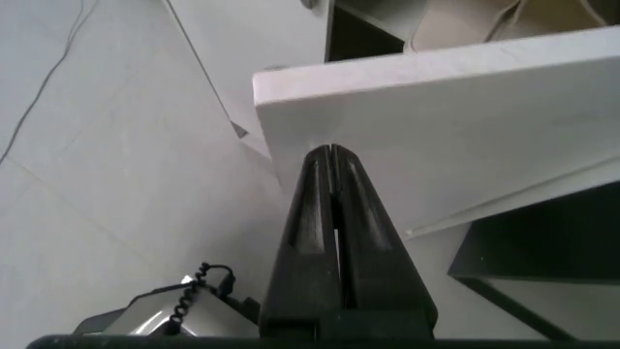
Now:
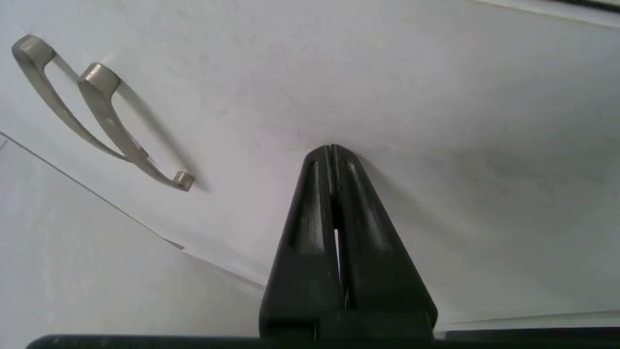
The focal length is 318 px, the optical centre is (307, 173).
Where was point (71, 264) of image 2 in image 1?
[148, 129]
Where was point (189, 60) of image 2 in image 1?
out of view
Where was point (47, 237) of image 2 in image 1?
[129, 103]
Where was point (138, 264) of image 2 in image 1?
[203, 141]
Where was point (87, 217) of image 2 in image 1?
[164, 92]
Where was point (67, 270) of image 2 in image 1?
[144, 134]
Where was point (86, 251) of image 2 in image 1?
[161, 121]
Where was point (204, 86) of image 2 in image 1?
out of view
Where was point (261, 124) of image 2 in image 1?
out of view
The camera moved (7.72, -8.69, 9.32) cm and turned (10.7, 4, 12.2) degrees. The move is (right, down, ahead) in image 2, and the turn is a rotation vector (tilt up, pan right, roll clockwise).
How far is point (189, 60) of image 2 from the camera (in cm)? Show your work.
Match in image 1: out of view, so can't triangulate
Estimated depth ≈ 15.8 cm
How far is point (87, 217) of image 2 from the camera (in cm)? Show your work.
Match in image 1: (164, 92)
Lens distortion: small
With the camera's turn undone = (164, 92) rotated by (-10.7, -4, -12.2) degrees = (132, 185)
Disparity in x = 132 - 87 = 45 px
Pixels from centre = 132 - 307 = -175 px
Depth = (focal length × move right - pixels from centre × move ahead) / disparity = (318 × 7.72 - (-175) × 9.32) / 45 = (2454.96 - (-1631)) / 45 = 4085.96 / 45 = 90.8 cm
